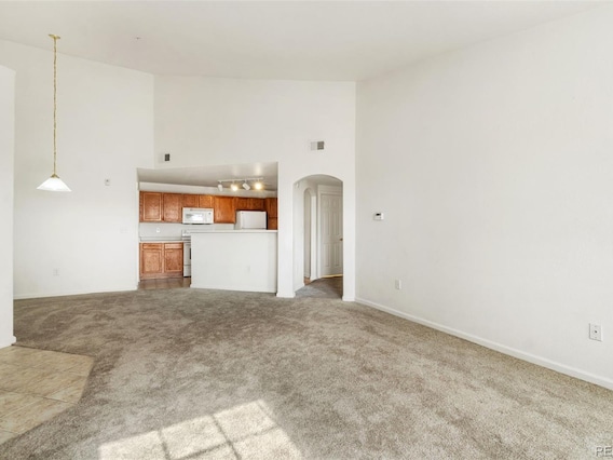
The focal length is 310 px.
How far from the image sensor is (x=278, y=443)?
1.75 metres

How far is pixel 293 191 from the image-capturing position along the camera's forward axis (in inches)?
211

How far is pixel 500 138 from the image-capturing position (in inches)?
121

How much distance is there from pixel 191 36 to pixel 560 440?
17.3 feet

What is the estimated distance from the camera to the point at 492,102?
10.3 ft

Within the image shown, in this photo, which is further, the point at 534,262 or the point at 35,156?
the point at 35,156

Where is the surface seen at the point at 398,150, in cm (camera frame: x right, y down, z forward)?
(129, -111, 424)

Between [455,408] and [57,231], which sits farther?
[57,231]

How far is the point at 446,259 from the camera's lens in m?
3.59

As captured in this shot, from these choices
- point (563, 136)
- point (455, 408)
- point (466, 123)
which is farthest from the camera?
point (466, 123)

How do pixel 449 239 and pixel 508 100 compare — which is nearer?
pixel 508 100

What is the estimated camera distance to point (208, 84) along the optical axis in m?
5.68

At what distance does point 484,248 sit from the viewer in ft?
10.5

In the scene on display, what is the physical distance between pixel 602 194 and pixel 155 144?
260 inches

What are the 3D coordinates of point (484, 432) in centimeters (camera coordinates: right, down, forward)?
(107, 122, 180)

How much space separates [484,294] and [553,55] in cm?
235

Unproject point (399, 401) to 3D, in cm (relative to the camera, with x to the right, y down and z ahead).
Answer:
(66, 121, 214)

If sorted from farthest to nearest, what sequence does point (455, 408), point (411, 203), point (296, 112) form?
point (296, 112) → point (411, 203) → point (455, 408)

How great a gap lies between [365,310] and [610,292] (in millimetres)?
2751

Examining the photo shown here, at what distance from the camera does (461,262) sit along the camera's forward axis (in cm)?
343

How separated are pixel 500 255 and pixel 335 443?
2.45m

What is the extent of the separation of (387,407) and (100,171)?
20.3 feet

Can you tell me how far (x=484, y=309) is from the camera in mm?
3212
